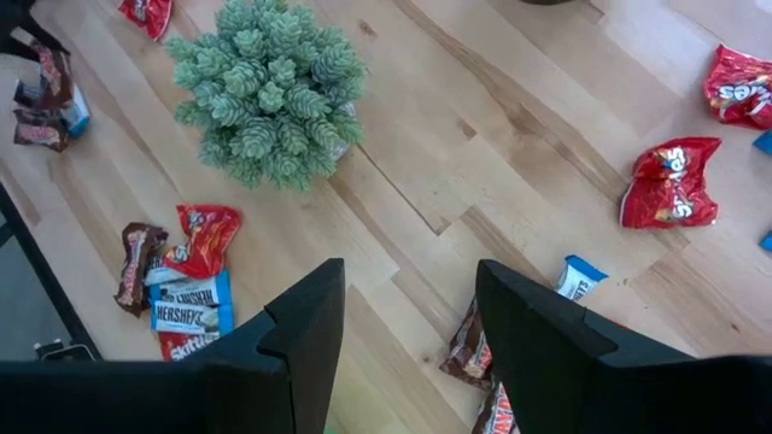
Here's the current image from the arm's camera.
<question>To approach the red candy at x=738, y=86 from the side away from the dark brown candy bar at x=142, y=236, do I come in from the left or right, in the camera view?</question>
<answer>right</answer>
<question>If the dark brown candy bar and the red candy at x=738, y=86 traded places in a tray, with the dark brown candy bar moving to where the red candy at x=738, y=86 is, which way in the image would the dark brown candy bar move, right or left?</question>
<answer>right</answer>
